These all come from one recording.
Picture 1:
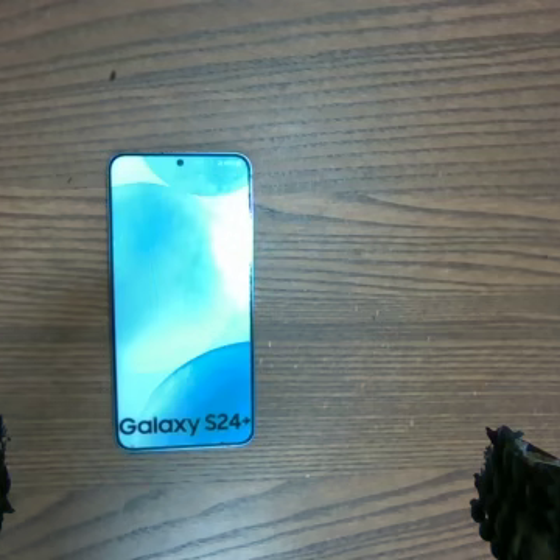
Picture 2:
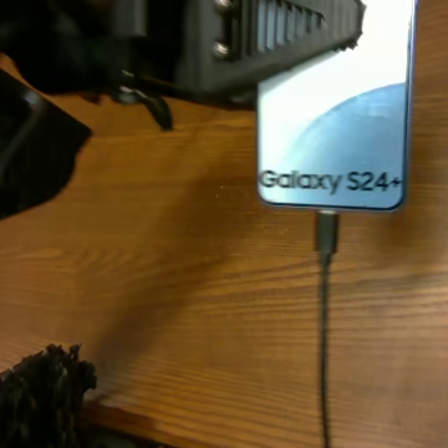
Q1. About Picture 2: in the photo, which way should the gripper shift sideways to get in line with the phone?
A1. right

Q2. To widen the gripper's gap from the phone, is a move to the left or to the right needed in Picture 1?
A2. right

